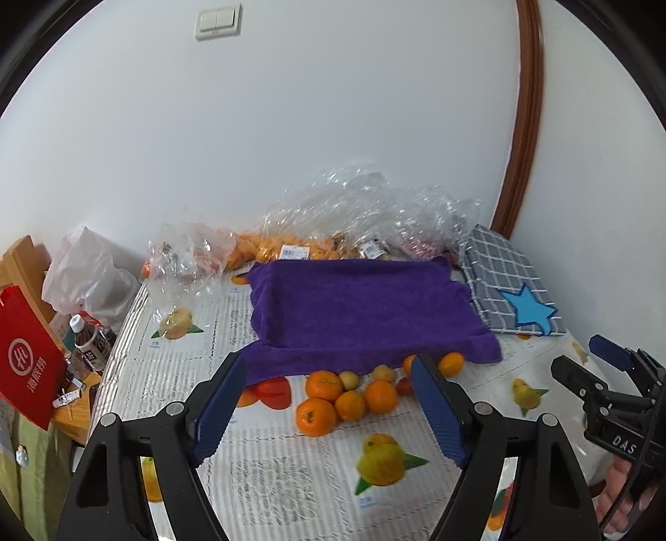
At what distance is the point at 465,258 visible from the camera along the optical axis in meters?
0.500

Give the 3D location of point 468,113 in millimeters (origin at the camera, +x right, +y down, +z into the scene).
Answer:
(357, -446, 466)

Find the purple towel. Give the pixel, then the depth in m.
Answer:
[358,308], 0.408 m

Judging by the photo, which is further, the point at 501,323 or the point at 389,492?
the point at 501,323

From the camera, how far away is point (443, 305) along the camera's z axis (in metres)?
0.415

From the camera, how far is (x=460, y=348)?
321 millimetres

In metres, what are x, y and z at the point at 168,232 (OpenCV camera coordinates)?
(-0.299, -0.104, 0.399)

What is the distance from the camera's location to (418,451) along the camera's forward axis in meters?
0.225

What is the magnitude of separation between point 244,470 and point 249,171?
1.696 ft

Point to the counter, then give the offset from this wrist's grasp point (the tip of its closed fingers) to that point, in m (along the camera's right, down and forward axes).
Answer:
(258, 466), offset (-0.071, 0.145, 0.073)

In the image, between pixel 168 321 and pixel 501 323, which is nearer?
pixel 168 321

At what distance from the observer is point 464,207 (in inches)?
19.78

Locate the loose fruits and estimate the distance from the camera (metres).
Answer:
[354, 395], 0.257 metres

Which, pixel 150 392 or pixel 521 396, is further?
pixel 521 396

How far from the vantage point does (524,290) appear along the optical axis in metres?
0.448

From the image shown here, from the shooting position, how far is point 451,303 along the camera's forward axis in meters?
0.407

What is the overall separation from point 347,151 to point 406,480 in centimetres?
57.7

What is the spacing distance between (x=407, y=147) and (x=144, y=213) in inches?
24.93

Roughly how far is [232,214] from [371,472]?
1.758 ft

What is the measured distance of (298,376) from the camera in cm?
30.3
